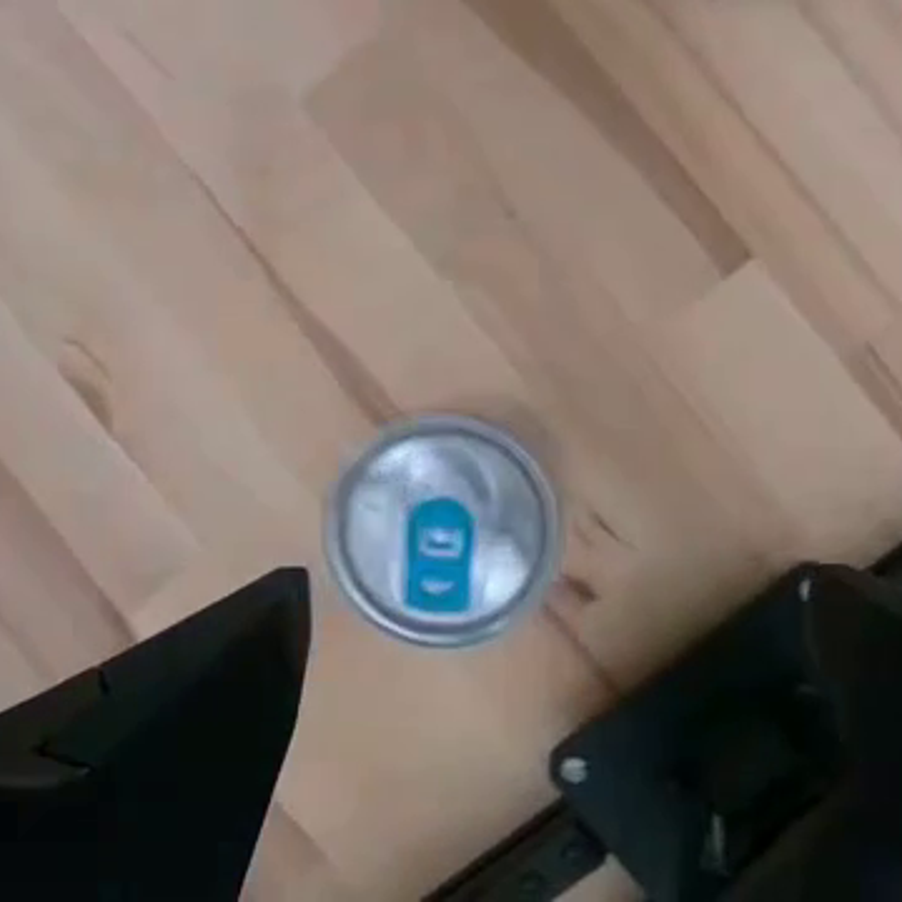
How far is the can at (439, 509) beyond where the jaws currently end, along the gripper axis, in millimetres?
Approx. 63 millimetres.
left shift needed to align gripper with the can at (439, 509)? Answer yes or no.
Yes.
